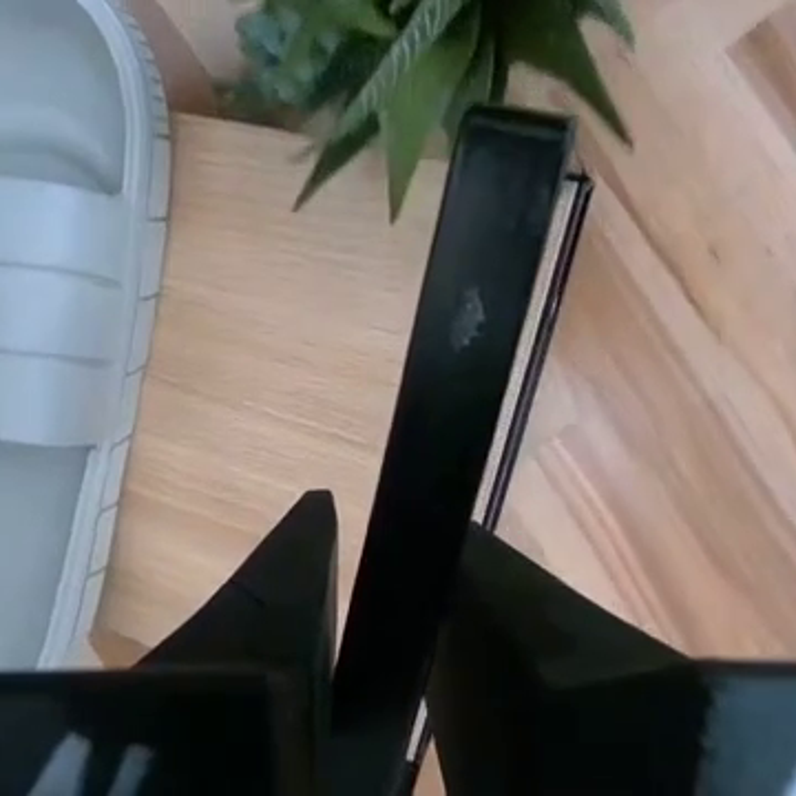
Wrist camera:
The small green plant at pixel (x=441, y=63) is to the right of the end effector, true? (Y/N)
Y
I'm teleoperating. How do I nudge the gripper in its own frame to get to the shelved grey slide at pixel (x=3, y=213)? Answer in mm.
98 to the left, then 34 up, then 112 forward
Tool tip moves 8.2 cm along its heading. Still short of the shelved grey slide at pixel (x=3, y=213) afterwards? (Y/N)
Y
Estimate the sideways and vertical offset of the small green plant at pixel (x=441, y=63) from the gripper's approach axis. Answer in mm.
20 to the right, then 71 up
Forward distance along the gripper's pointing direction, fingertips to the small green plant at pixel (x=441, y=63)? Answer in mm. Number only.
91
